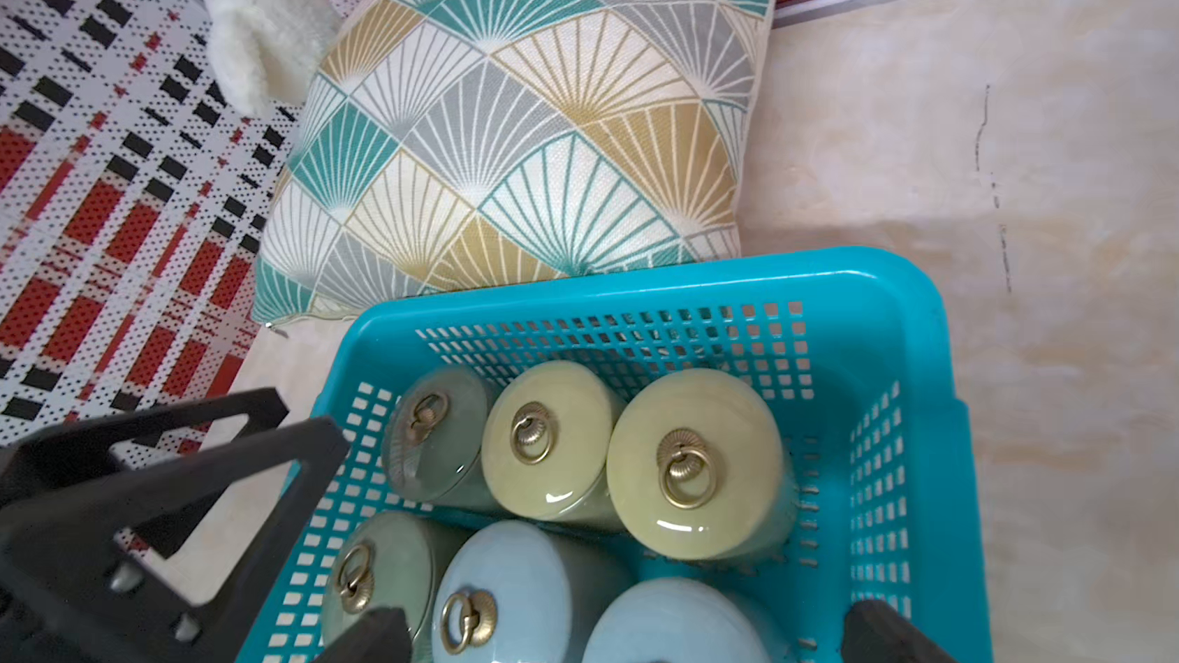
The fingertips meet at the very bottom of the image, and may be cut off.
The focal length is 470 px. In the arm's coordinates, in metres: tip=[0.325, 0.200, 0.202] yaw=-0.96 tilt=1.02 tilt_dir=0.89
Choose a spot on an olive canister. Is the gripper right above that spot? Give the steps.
Olive canister: at (702, 481)
Where the gripper would land: (727, 646)
Error right in the image ≈ -0.003 m
Error up in the image ≈ 0.056 m
Image right, in the arm's axes = (cos(yaw), sin(yaw)) = (cos(-0.96), sin(-0.96)) = (0.574, -0.819)
Image up, in the arm's axes = (-sin(yaw), cos(yaw)) = (0.819, 0.574)
Move = error right × image right + error up × image up = -0.003 × (0.574, -0.819) + 0.056 × (0.819, 0.574) = (0.044, 0.035) m
Target = tip + move = (0.325, 0.200) + (0.044, 0.035) = (0.369, 0.235) m
Length of the move = √(0.044² + 0.035²) = 0.056 m
Lined up (within 0.02 m)? 0.056 ≥ 0.02, so no
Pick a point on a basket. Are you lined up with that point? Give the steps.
Basket: at (828, 324)
Where the gripper would land: (727, 646)
Error right in the image ≈ 0.057 m
Error up in the image ≈ 0.122 m
Image right, in the arm's axes = (cos(yaw), sin(yaw)) = (cos(-0.96), sin(-0.96)) = (0.574, -0.819)
Image up, in the arm's axes = (-sin(yaw), cos(yaw)) = (0.819, 0.574)
Move = error right × image right + error up × image up = 0.057 × (0.574, -0.819) + 0.122 × (0.819, 0.574) = (0.133, 0.023) m
Target = tip + move = (0.325, 0.200) + (0.133, 0.023) = (0.458, 0.223) m
Length of the move = √(0.133² + 0.023²) = 0.135 m
Lined up (within 0.02 m)? 0.135 ≥ 0.02, so no
